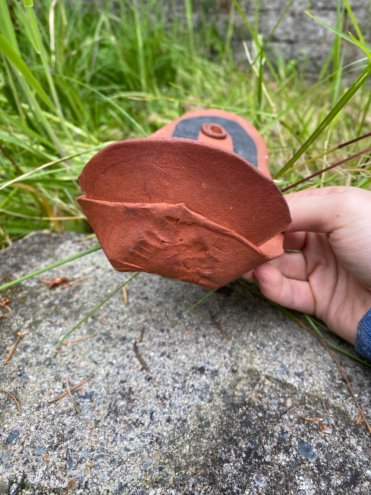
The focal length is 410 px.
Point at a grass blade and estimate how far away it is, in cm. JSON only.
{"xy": [97, 307], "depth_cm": 21.7}
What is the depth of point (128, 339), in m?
0.233
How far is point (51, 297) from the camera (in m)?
0.256
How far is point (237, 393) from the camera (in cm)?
20.8
